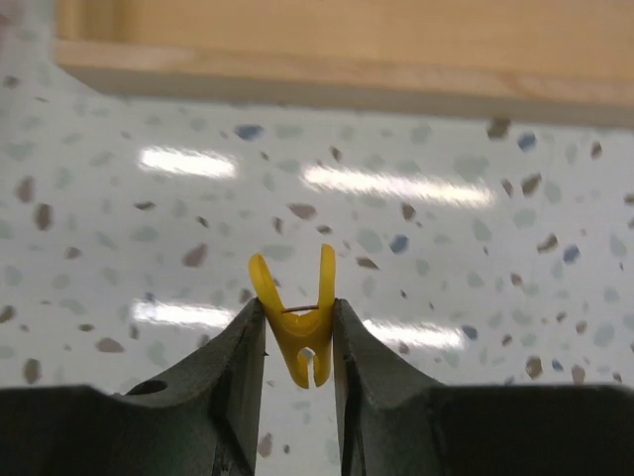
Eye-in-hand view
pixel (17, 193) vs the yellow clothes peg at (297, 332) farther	pixel (17, 193)
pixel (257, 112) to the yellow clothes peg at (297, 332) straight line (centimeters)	20.3
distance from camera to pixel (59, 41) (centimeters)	23.0
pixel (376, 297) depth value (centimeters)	30.8
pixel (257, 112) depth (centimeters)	29.2
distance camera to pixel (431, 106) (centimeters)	28.0
